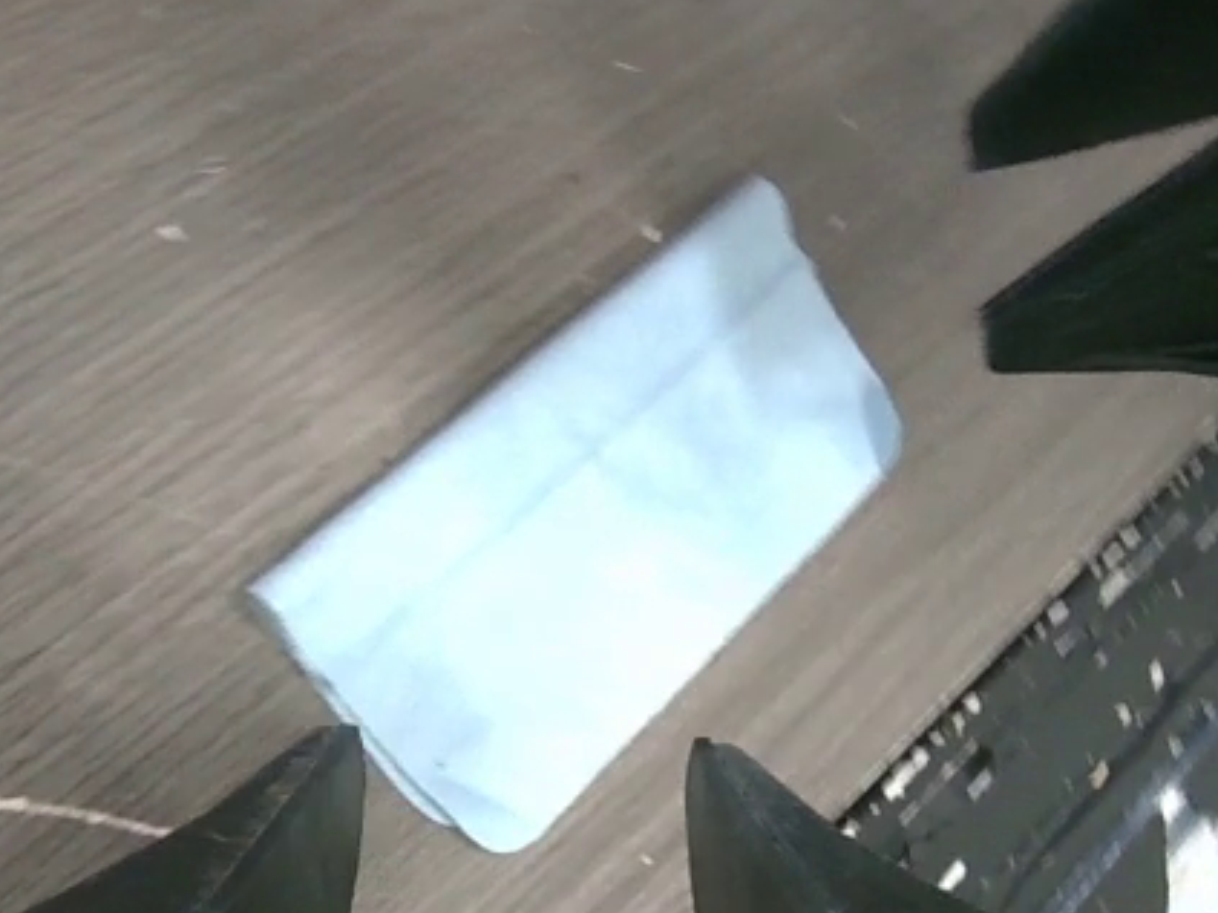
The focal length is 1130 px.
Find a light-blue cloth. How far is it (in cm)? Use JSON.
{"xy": [525, 591], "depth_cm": 21.7}
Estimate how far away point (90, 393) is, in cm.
18.3
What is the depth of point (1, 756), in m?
0.18
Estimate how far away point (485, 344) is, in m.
0.21
